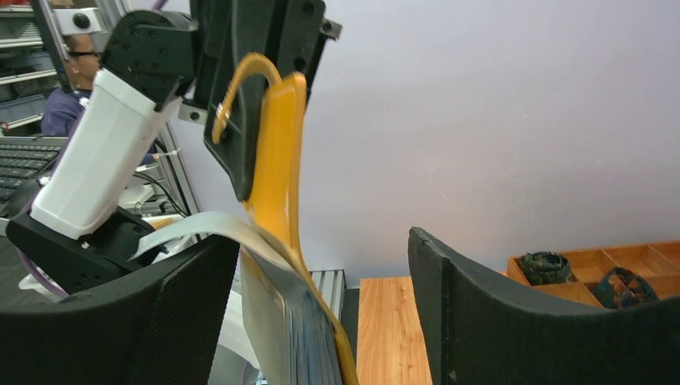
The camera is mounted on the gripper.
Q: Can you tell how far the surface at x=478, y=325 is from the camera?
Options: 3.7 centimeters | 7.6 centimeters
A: 7.6 centimeters
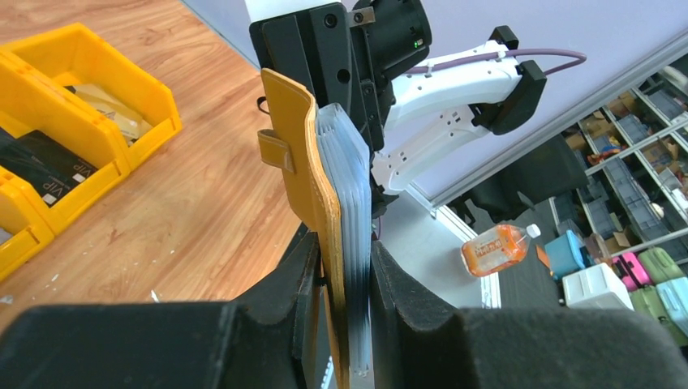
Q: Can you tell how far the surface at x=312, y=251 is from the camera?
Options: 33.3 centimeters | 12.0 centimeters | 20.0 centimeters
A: 12.0 centimeters
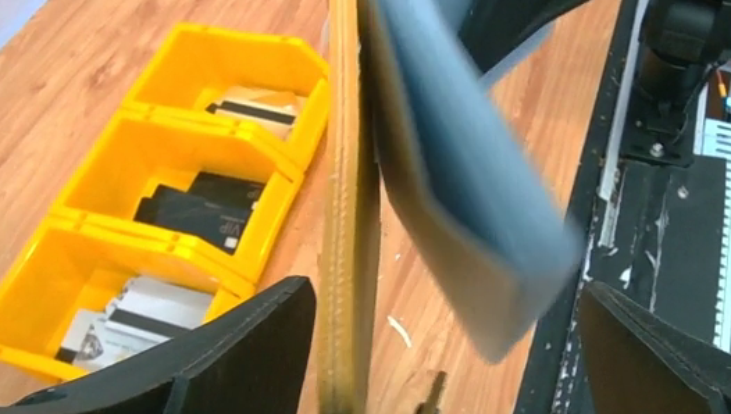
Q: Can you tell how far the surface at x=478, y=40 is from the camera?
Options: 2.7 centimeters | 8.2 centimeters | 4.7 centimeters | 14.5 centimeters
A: 14.5 centimeters
